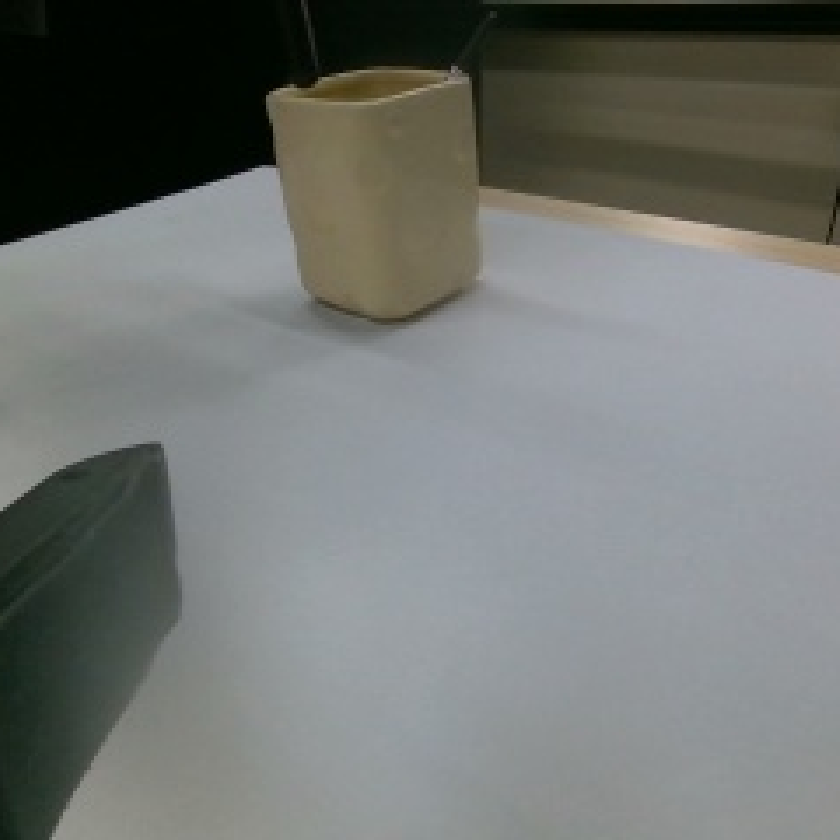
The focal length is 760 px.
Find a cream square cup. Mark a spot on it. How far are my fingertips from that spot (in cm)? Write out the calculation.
Where the fingertips would meet: at (531, 477), depth ≈ 11.2 cm
Cream square cup: at (372, 131), depth ≈ 33.3 cm
Forward = object depth - fingertip depth = 33.3 - 11.2 = 22.1 cm
Right of the fingertips ≈ -5.2 cm
Down from the fingertips ≈ -13.6 cm
Total distance = sqrt(forward^2 + right^2 + down^2) = sqrt(22.1^2 + (-5.2)^2 + (-13.6)^2) = 26.5 cm
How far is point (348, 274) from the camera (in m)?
0.38
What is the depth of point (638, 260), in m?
0.44
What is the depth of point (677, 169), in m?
1.52
